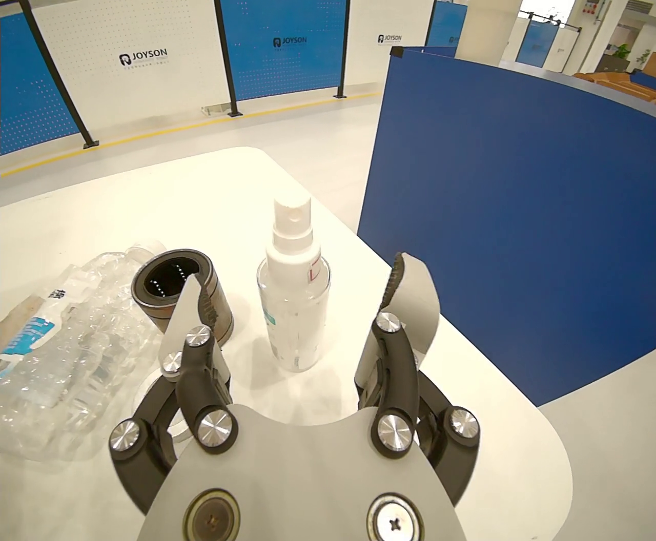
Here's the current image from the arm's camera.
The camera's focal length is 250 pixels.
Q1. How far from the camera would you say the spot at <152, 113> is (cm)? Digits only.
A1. 232

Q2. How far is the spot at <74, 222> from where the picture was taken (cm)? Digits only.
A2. 31

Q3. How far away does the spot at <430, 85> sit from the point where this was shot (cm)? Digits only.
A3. 43

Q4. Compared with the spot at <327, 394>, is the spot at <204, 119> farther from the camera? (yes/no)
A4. Yes.

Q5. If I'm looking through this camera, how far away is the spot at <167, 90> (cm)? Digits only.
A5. 226

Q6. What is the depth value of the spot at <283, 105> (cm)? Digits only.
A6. 299

